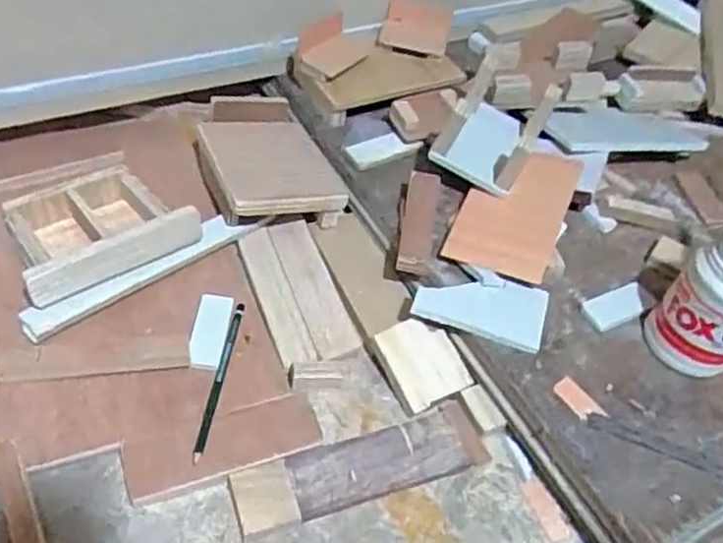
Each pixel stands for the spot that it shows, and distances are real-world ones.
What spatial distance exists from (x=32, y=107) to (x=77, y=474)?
1.290ft

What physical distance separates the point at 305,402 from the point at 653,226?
41.9cm

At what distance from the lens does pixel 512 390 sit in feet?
1.88

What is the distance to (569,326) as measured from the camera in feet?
2.09

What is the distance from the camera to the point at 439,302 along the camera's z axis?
618 mm

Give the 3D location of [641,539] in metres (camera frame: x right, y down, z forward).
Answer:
(0.208, 0.199, 0.506)

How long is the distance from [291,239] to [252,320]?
10.3 cm

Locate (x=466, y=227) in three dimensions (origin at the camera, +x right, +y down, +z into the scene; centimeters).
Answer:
(10.4, -4.3, 67.0)

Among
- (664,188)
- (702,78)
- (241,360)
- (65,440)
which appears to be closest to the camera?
(65,440)

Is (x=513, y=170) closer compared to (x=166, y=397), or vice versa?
(x=166, y=397)

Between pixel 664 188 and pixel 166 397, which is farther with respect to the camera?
pixel 664 188

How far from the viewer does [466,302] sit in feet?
2.03

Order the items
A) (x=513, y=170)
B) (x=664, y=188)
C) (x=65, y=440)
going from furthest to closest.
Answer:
(x=664, y=188) → (x=513, y=170) → (x=65, y=440)

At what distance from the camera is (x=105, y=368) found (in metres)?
0.56

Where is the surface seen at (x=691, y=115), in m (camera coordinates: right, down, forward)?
(0.397, -0.188, 0.823)

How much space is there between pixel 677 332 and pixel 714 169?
1.014 feet

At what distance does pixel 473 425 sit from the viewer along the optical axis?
59.2 cm

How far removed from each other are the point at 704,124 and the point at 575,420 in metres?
0.46

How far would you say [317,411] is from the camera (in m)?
0.59

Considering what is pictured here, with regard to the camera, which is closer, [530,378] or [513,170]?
[530,378]

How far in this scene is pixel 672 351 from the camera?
0.59 metres

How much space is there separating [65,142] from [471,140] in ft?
1.51

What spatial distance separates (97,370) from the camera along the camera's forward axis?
562mm
